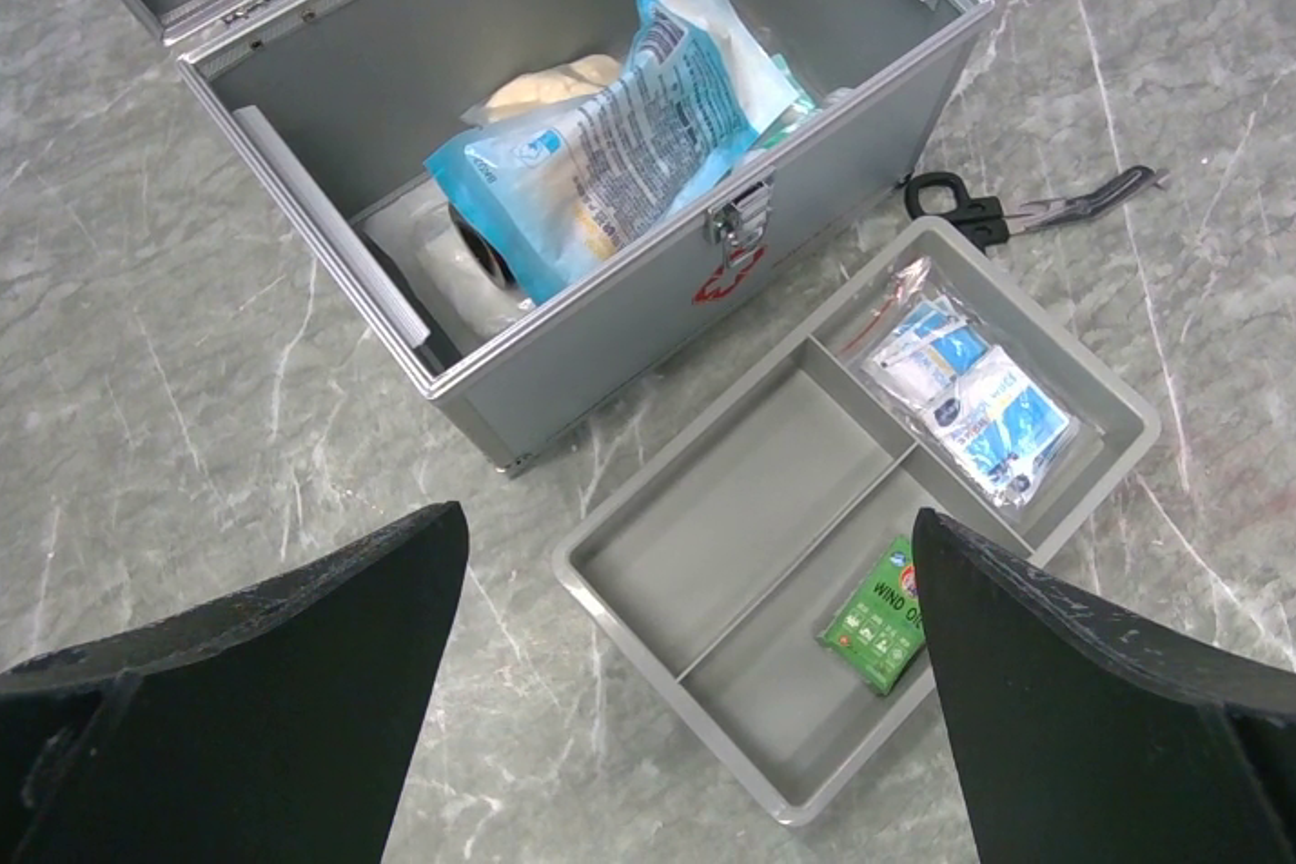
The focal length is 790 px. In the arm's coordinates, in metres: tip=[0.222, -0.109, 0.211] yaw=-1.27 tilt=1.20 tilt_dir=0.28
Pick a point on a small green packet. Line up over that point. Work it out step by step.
Small green packet: pixel (872, 636)
Going straight down, the gripper lands at: (677, 614)
Offset right in the image ~ 0.080 m
Offset up in the image ~ -0.009 m
Image right, in the arm's axes = (cos(yaw), sin(yaw)) = (cos(-1.27), sin(-1.27)) = (0.296, -0.955)
Image up, in the arm's axes = (-sin(yaw), cos(yaw)) = (0.955, 0.296)
Move = offset right * image right + offset up * image up = 0.080 * (0.296, -0.955) + (-0.009) * (0.955, 0.296) = (0.015, -0.079) m
Target = tip + move = (0.222, -0.109) + (0.015, -0.079) = (0.237, -0.188) m
Length of the move = sqrt(0.015**2 + (-0.079)**2) = 0.080 m
Already lined up (within 0.02 m)? 0.080 >= 0.02, so no
